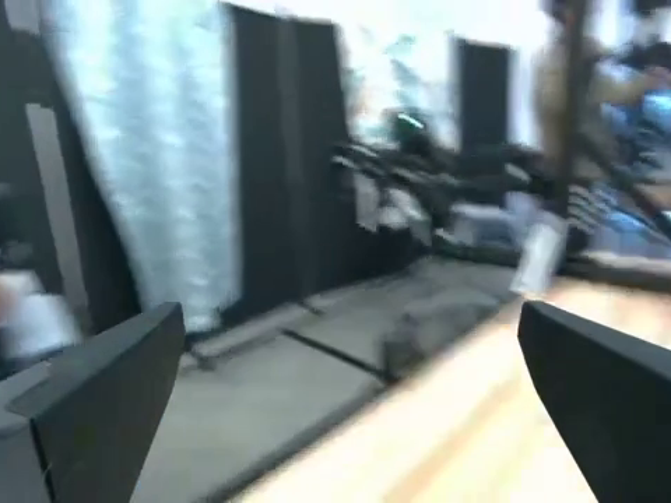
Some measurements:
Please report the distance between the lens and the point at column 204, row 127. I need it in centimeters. 152.0 centimetres
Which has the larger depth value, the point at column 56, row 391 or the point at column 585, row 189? The point at column 585, row 189
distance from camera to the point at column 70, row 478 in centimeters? 6.5 centimetres
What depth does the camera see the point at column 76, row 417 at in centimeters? 6.6 centimetres
